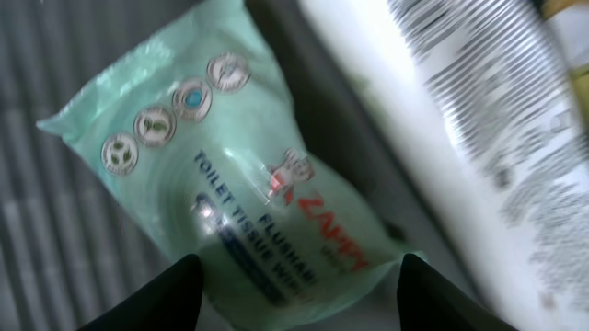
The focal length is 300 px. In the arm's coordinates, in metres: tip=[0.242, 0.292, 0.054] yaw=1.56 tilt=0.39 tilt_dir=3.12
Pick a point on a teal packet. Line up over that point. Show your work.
Teal packet: at (177, 124)
Spot straight below the gripper: (292, 272)
Offset right in the image ≈ -0.035 m
Offset up in the image ≈ 0.046 m
Image right, in the arm's axes = (cos(yaw), sin(yaw)) = (cos(1.56), sin(1.56)) = (0.011, 1.000)
Image up, in the arm's axes = (-sin(yaw), cos(yaw)) = (-1.000, 0.011)
Move = offset right · image right + offset up · image up = -0.035 · (0.011, 1.000) + 0.046 · (-1.000, 0.011) = (-0.046, -0.034) m
Goal = tip + move = (0.242, 0.292) + (-0.046, -0.034) = (0.196, 0.258) m
Distance to move = √((-0.046)² + (-0.034)²) = 0.057 m
Lined up already (within 0.02 m)? 0.057 ≥ 0.02, so no
